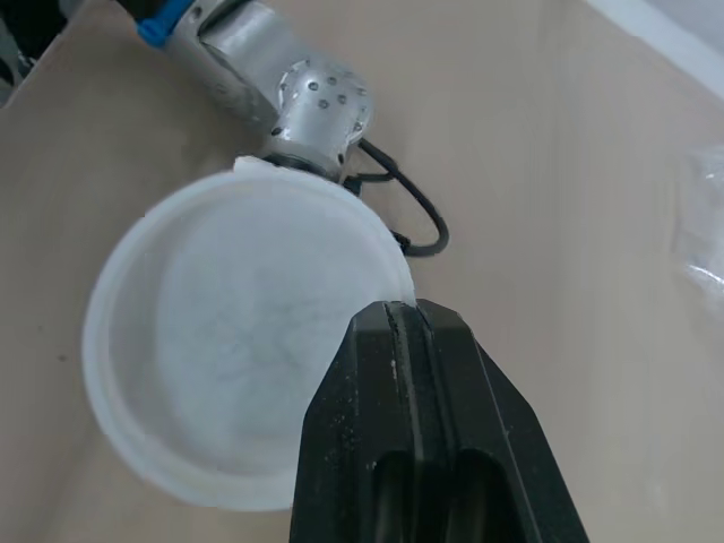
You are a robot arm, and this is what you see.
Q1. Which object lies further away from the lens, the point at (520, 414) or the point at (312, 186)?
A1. The point at (312, 186).

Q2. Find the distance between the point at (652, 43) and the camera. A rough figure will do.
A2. 591 millimetres.

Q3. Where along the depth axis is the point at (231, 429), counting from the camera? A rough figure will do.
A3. 102 millimetres.

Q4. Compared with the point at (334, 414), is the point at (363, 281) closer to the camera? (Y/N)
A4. N.

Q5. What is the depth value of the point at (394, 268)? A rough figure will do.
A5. 105 millimetres.

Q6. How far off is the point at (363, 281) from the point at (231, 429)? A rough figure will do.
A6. 46 millimetres.

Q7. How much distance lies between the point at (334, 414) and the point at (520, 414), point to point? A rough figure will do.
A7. 27 millimetres.

